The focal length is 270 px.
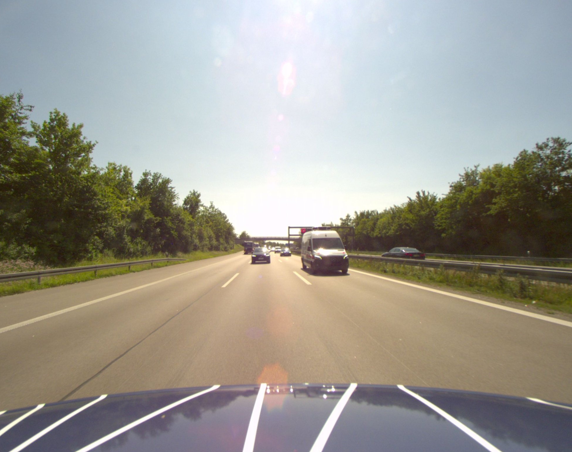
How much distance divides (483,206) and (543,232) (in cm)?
698

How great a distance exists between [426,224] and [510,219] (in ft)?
53.6

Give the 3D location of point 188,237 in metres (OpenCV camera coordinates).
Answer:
(-17.47, 2.05, 45.27)

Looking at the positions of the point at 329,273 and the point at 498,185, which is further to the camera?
the point at 498,185

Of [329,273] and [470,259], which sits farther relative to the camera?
[470,259]

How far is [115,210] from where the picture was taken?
80.6ft

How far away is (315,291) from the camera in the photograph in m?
9.76

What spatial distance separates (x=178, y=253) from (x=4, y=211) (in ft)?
83.1

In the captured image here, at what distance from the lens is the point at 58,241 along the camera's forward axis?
17.1 metres

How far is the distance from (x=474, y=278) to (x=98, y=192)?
23.7m

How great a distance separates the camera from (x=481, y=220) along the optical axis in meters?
39.1

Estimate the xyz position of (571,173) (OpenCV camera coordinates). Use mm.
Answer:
(29055, -5171, 30840)

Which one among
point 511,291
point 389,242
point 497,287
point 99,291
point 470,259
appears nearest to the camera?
point 511,291

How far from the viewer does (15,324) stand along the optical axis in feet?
18.6

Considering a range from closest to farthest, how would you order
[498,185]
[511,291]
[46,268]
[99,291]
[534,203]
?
[511,291], [99,291], [46,268], [534,203], [498,185]

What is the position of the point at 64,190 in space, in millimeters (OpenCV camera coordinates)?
(-16270, -2574, 18394)

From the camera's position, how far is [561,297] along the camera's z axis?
265 inches

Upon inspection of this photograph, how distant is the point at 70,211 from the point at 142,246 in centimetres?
1089

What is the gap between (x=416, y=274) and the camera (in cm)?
1316

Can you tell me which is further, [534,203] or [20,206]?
[534,203]

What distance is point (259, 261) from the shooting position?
26.3 metres

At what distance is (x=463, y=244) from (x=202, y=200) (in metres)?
53.0

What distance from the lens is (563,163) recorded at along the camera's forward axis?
3096 cm
